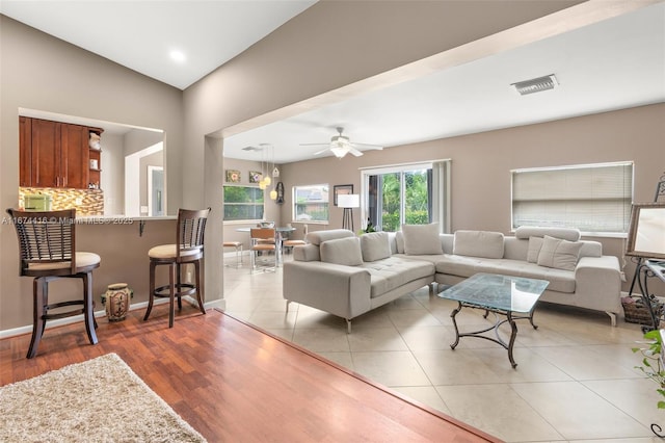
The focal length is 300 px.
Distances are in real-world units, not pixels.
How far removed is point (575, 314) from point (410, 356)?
7.66ft

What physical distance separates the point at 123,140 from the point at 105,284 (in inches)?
131

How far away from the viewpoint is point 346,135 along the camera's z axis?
5.38 m

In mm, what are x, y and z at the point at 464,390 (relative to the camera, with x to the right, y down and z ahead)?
(880, 1122, 2002)

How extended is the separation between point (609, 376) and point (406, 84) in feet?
9.96

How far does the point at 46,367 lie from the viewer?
2.21 m

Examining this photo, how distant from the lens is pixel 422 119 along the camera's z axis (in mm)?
4445

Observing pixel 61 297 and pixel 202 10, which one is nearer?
pixel 202 10

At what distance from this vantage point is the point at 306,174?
8.19 m

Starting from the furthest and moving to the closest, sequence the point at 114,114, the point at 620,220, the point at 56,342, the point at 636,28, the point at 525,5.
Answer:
the point at 620,220 > the point at 114,114 > the point at 56,342 > the point at 636,28 > the point at 525,5

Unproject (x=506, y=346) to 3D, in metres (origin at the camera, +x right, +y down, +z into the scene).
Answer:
(1.44, 1.04, 2.49)

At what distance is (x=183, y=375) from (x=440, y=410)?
171 centimetres

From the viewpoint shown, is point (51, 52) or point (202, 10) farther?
point (51, 52)

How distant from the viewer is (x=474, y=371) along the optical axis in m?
2.24

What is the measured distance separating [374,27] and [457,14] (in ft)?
1.73

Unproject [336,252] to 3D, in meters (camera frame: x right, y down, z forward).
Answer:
(0.04, 0.37, 3.61)

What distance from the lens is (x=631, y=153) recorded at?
12.7 ft

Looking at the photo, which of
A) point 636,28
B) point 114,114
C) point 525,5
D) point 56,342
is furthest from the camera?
point 114,114

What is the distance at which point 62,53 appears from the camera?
115 inches

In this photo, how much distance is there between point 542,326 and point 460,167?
3.07 m

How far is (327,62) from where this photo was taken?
7.08ft

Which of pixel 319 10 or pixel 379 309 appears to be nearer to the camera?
pixel 319 10

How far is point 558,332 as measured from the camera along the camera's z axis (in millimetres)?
2967
